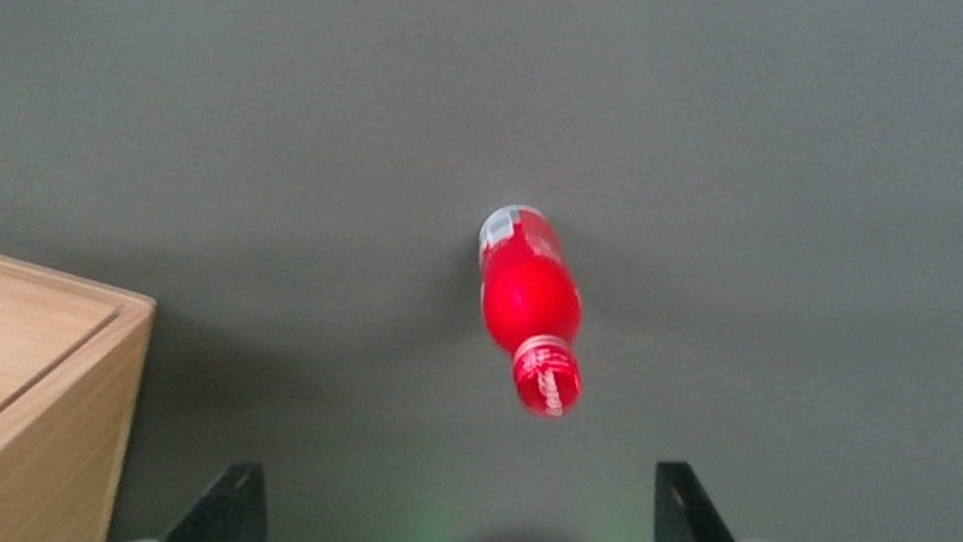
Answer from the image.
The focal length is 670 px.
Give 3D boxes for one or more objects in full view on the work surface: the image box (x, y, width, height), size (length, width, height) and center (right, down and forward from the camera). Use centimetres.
- red bottle: [480, 206, 101, 212]; [5.0, 4.6, 17.1]; [2.4, 0.5, 35.8] cm

